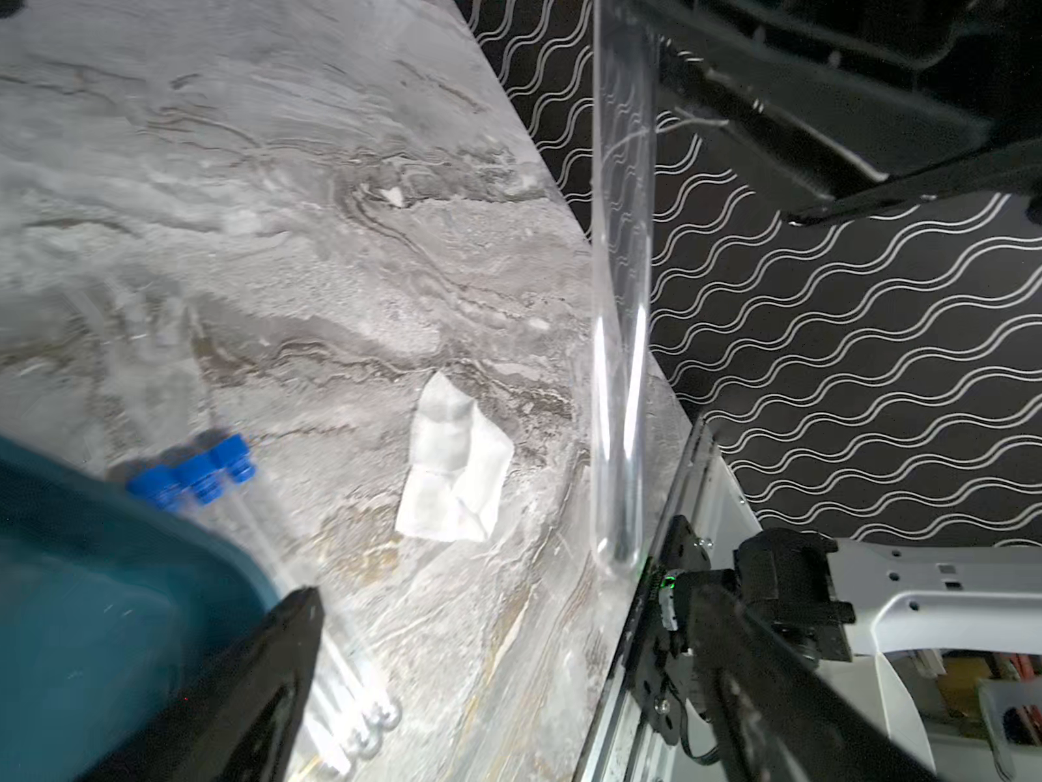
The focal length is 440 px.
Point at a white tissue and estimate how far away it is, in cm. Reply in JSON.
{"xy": [458, 446], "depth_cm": 31.9}
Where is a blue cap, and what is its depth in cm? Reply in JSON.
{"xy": [197, 470], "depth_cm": 20.0}
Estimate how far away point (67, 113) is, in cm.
21.9
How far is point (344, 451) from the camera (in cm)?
25.9
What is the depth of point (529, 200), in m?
0.517
